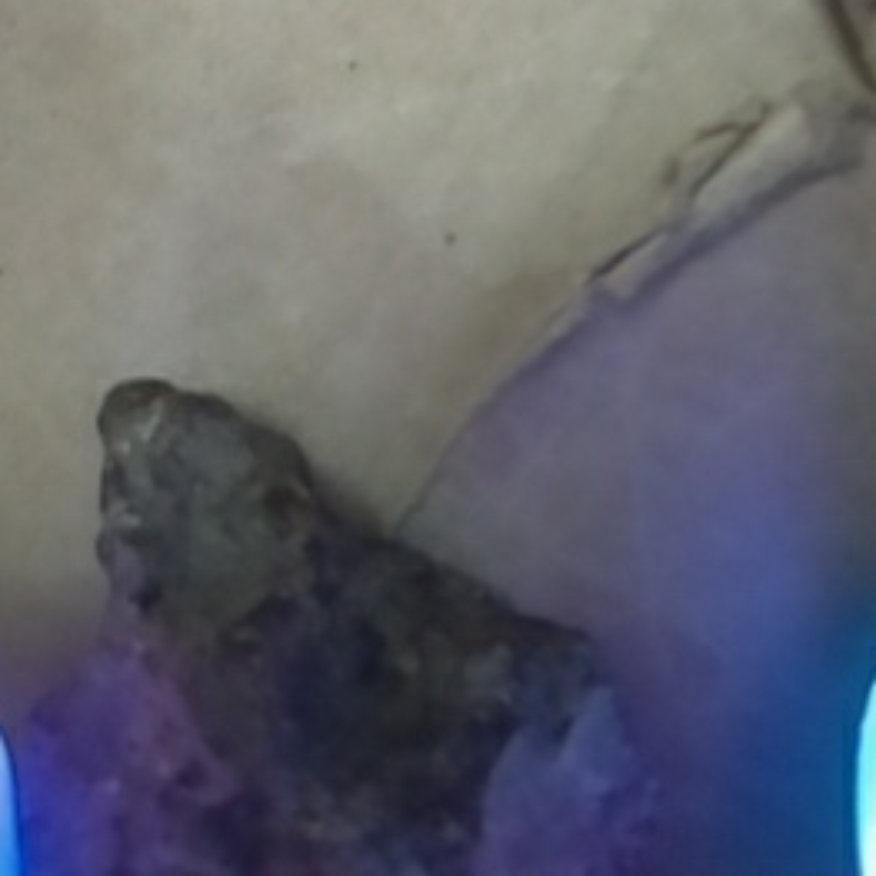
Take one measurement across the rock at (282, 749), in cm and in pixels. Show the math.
Actual size ≈ 4.4 cm
Endpoints: (50, 693), (640, 835)
Apparent size = √((640 - 50)² + (835 - 693)²) = 607 px
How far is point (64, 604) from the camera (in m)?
0.082
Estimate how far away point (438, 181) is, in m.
0.074
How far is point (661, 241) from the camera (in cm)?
7.2
